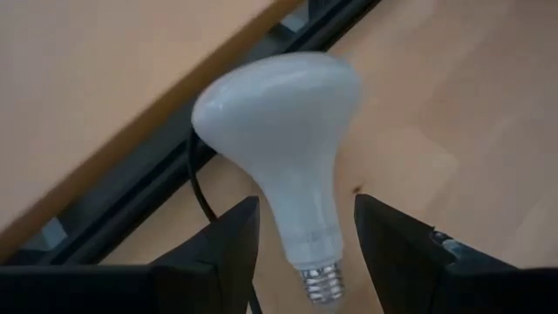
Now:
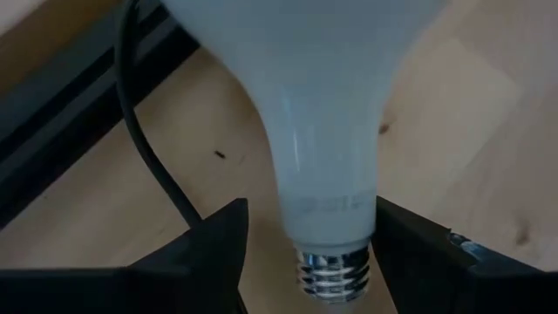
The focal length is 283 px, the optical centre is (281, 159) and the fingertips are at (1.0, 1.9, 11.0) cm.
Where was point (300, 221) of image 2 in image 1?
[294, 248]
